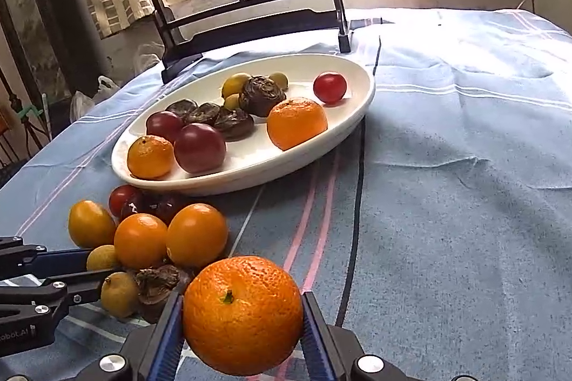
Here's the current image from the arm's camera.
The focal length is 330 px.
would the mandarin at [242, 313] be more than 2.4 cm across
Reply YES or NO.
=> YES.
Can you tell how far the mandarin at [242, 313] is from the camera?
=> 10.2 cm.
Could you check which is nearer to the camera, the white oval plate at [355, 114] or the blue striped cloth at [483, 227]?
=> The blue striped cloth.
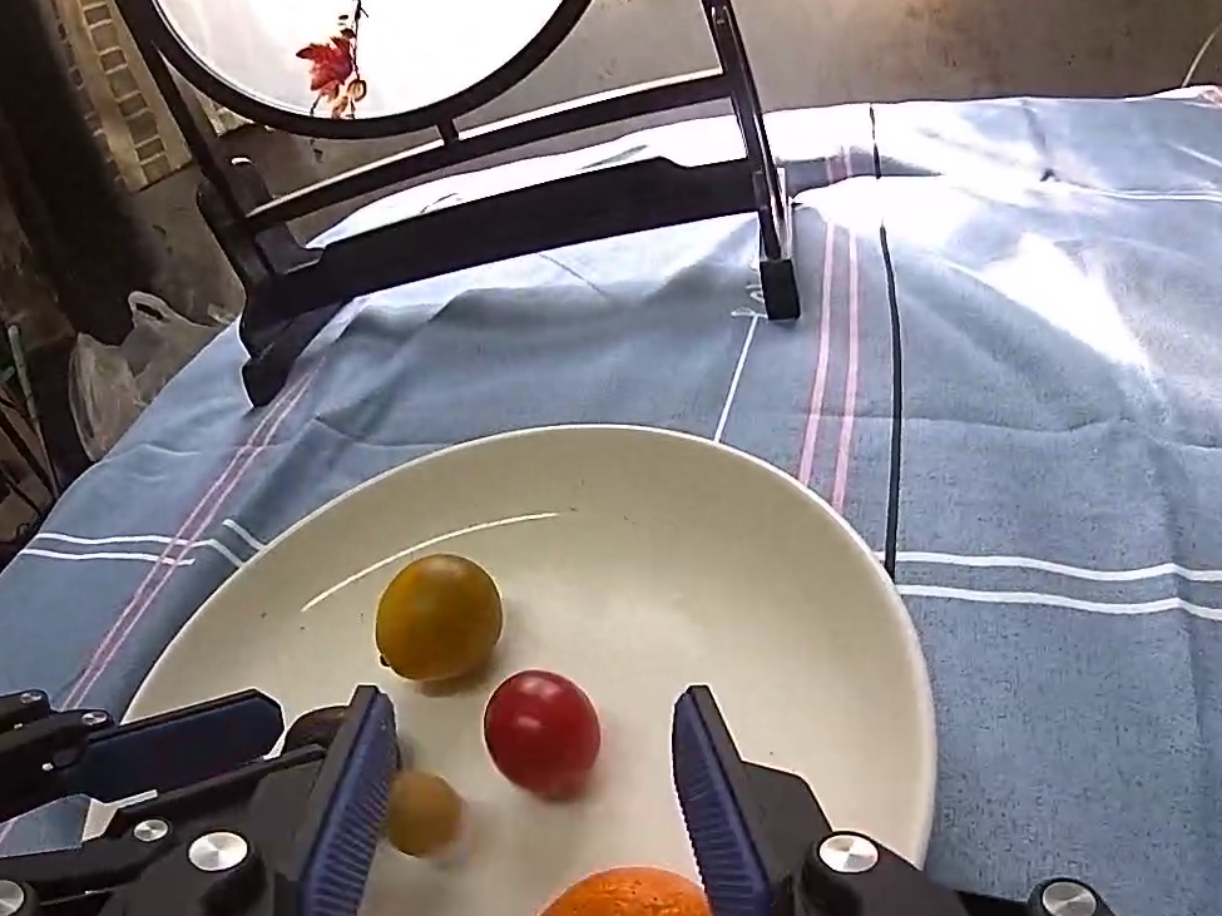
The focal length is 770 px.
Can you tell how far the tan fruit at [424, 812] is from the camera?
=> 19.2 cm.
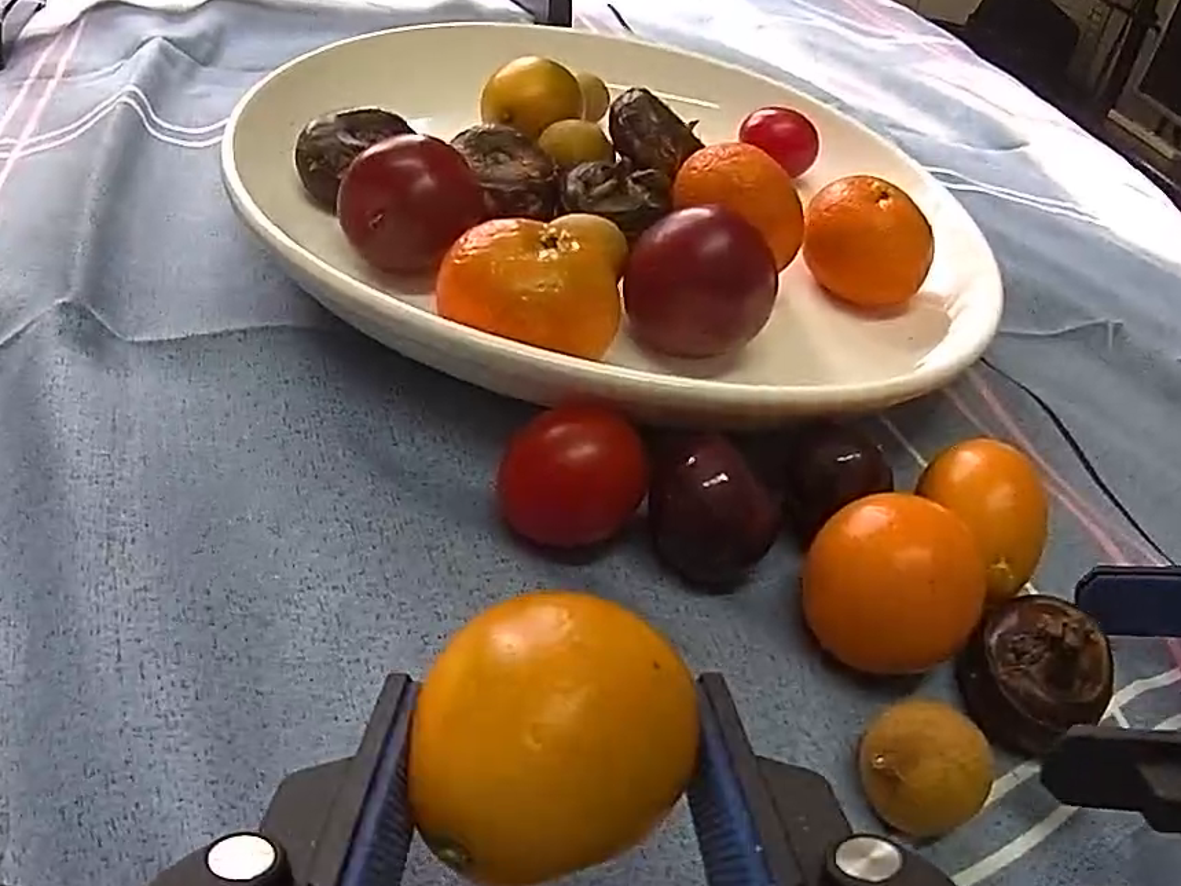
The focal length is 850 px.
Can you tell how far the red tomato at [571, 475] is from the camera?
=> 16.9 cm.
